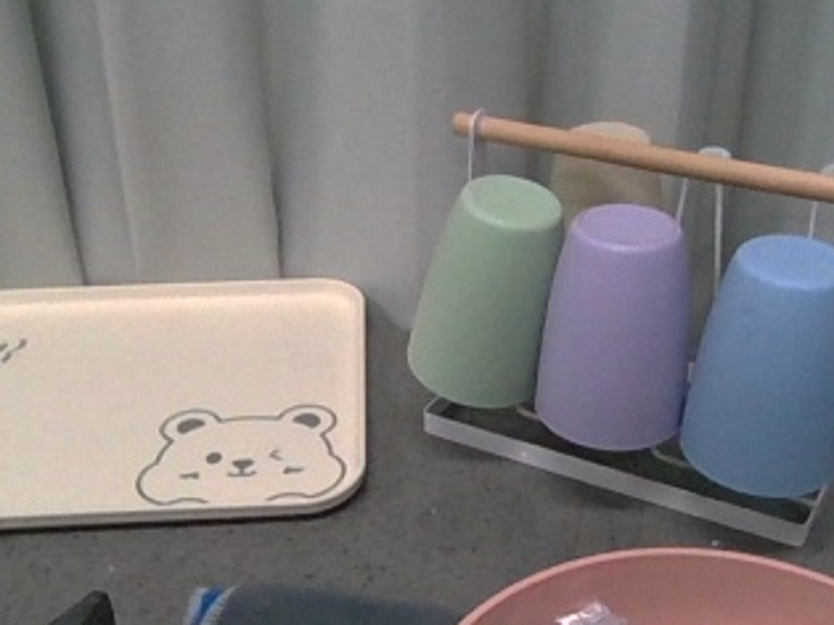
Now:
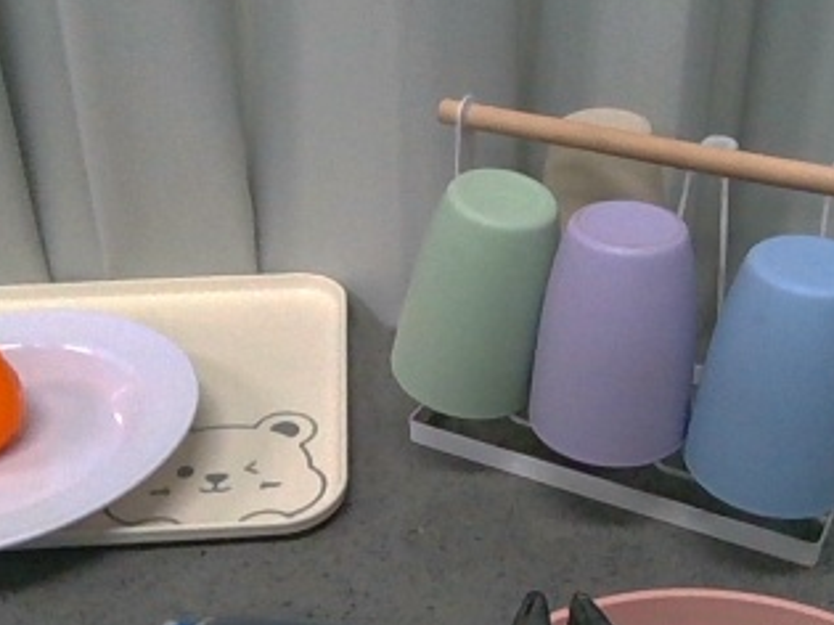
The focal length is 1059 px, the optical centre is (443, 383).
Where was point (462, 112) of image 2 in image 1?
[474, 124]
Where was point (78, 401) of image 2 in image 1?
[111, 395]
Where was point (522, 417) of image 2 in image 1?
[529, 408]
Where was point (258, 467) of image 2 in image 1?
[281, 454]
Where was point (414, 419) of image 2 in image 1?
[428, 412]
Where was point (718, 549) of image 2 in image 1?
[712, 530]
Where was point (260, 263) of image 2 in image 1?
[283, 267]
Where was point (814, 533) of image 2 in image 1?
[801, 515]
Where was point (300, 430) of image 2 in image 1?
[321, 421]
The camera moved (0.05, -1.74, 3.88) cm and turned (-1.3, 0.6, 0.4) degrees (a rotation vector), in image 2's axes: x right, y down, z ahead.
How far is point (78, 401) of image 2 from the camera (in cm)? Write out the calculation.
Same point in image 1: (111, 395)
Lens distortion: small
Without the rotation = (111, 395) rotated by (1.3, -0.6, -0.4) degrees = (99, 373)
Parallax in y = 373 - 401 = -28 px
Pixels from centre = 373 - 383 = -10 px
Depth = (focal length * move down - pixels from centre * move ahead) / parallax = (1059 * (-1.74) - (-10) * 3.88) / (-28) = (-1842.66 - (-38.8)) / (-28) = -1803.86 / (-28) = 64.4 cm
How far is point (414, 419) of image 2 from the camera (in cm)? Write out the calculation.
Same point in image 1: (428, 412)
Lens distortion: small
Without the rotation = (428, 412) rotated by (1.3, -0.6, -0.4) degrees = (417, 388)
Parallax in y = 388 - 419 = -31 px
Pixels from centre = 388 - 383 = 5 px
Depth = (focal length * move down - pixels from centre * move ahead) / parallax = (1059 * (-1.74) - 5 * 3.88) / (-31) = (-1842.66 - 19.4) / (-31) = -1862.06 / (-31) = 60.1 cm
